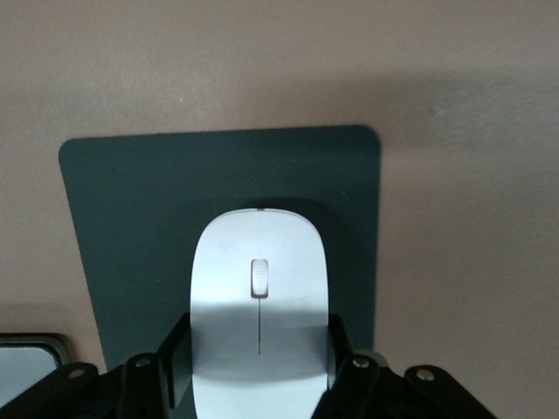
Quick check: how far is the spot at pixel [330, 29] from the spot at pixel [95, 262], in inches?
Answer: 6.8 inches
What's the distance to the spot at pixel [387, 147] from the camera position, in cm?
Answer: 16.6 centimetres
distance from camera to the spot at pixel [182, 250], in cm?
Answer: 18.5 centimetres
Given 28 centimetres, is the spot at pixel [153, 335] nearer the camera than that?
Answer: yes
